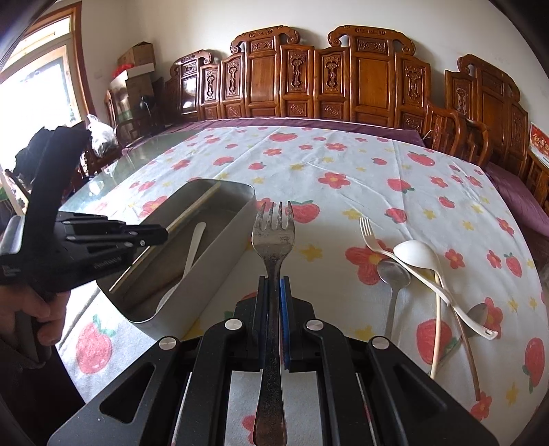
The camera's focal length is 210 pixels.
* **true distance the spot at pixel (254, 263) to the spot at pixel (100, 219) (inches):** 7
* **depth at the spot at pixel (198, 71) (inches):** 50
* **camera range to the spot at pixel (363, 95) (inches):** 37
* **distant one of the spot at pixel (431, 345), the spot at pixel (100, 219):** spot at pixel (100, 219)
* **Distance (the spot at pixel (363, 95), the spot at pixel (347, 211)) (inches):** 42
